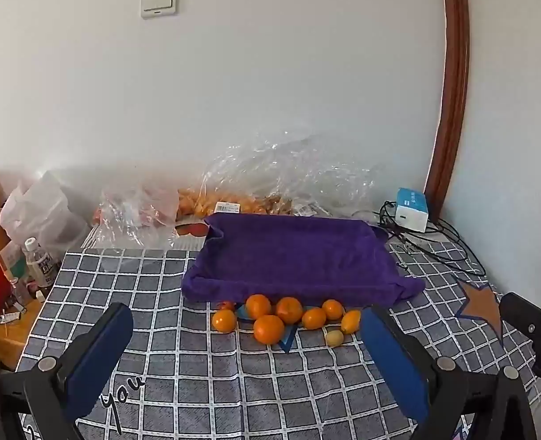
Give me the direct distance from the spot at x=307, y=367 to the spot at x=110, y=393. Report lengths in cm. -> 25.5 cm
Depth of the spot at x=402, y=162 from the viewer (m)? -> 0.732 m
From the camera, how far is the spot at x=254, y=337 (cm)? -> 34.4 cm
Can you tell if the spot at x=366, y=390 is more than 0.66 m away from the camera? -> No
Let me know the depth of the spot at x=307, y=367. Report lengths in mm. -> 317 mm
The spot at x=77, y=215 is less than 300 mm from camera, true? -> No
